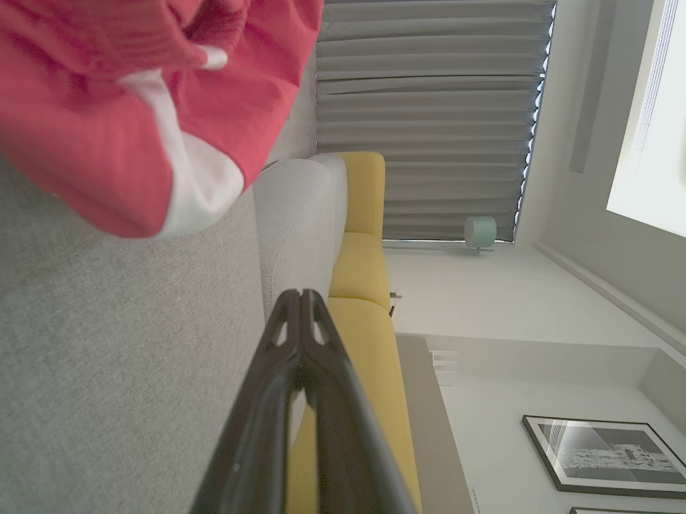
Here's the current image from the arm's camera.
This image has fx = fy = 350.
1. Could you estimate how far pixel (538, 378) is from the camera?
~214.4 cm
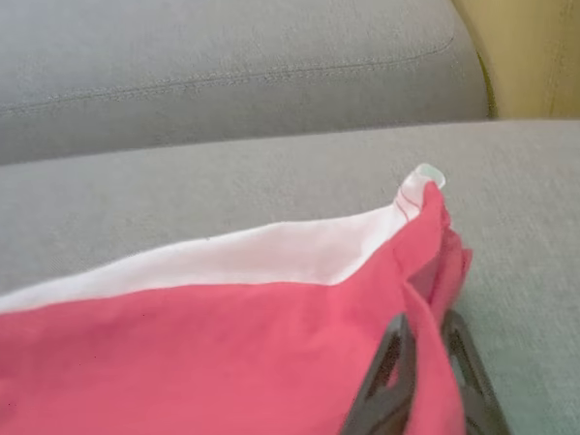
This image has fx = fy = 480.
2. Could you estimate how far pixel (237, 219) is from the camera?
~23.6 cm
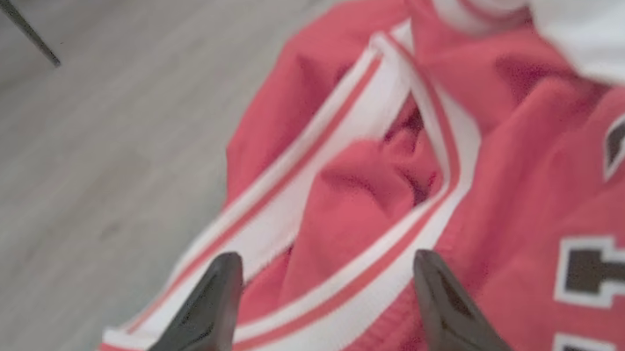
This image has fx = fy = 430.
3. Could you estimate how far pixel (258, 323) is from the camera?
~11.9 cm
